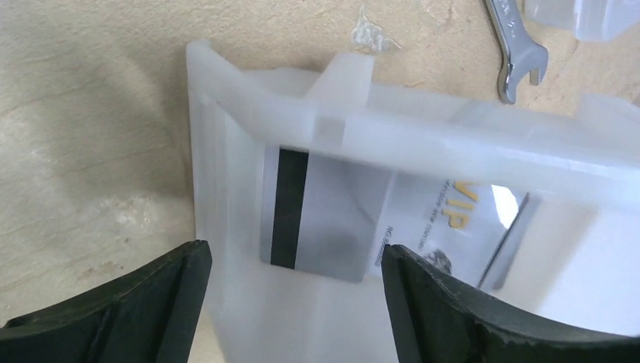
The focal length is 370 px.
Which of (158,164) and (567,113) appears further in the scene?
(567,113)

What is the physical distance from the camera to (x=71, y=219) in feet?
0.467

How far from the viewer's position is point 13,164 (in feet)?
0.406

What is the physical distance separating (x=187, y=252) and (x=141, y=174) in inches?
1.73

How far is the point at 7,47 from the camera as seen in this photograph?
10.9 cm

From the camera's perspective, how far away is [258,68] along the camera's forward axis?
0.149 metres

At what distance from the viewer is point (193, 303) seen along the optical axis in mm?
129

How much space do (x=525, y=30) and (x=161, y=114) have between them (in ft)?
0.662

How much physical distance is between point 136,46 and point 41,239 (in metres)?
0.086

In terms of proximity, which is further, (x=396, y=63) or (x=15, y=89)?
(x=396, y=63)

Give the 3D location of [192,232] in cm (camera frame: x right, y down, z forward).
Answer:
(-6.1, 2.5, 17.4)

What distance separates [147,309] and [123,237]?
0.077 metres

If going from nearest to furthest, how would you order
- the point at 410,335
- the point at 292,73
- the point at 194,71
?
the point at 410,335
the point at 194,71
the point at 292,73

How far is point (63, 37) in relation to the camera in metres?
0.114

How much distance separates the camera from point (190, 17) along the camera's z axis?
0.421 ft

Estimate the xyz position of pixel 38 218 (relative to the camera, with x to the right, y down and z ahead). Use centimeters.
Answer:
(-10.8, 1.4, 13.6)

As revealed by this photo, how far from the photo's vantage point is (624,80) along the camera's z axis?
29.8 cm

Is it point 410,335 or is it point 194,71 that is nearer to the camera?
point 410,335

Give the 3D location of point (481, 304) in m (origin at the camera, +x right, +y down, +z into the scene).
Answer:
(0.038, 0.029, 0.086)

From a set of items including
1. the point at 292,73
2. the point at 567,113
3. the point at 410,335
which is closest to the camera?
the point at 410,335

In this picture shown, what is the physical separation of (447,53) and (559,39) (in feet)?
0.308

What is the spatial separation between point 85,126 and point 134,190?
3.2 cm

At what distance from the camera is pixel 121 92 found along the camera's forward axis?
129 millimetres
